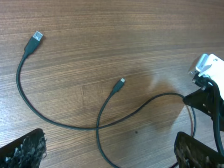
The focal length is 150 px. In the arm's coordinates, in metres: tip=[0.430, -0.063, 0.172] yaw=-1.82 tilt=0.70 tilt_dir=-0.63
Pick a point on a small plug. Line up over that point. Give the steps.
Small plug: pixel (122, 81)
Spot straight below the gripper: (79, 121)
Offset right in the image ≈ 0.078 m
Offset up in the image ≈ 0.078 m
Image right, in the arm's axes = (cos(yaw), sin(yaw)) = (cos(-1.82), sin(-1.82)) = (-0.247, -0.969)
Image up, in the arm's axes = (-sin(yaw), cos(yaw)) = (0.969, -0.247)
Move = offset right × image right + offset up × image up = 0.078 × (-0.247, -0.969) + 0.078 × (0.969, -0.247) = (0.056, -0.095) m
Target = tip + move = (0.430, -0.063) + (0.056, -0.095) = (0.486, -0.158) m
Distance to move = √(0.056² + (-0.095)²) = 0.110 m
Lined up before the move (within 0.02 m)? 0.110 ≥ 0.02, so no
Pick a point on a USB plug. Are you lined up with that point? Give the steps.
USB plug: pixel (37, 37)
Spot straight below the gripper: (79, 121)
Offset right in the image ≈ -0.079 m
Offset up in the image ≈ 0.141 m
Image right, in the arm's axes = (cos(yaw), sin(yaw)) = (cos(-1.82), sin(-1.82)) = (-0.247, -0.969)
Image up, in the arm's axes = (-sin(yaw), cos(yaw)) = (0.969, -0.247)
Move = offset right × image right + offset up × image up = -0.079 × (-0.247, -0.969) + 0.141 × (0.969, -0.247) = (0.156, 0.042) m
Target = tip + move = (0.430, -0.063) + (0.156, 0.042) = (0.586, -0.021) m
Distance to move = √(0.156² + 0.042²) = 0.162 m
Lined up (within 0.02 m)? 0.162 ≥ 0.02, so no
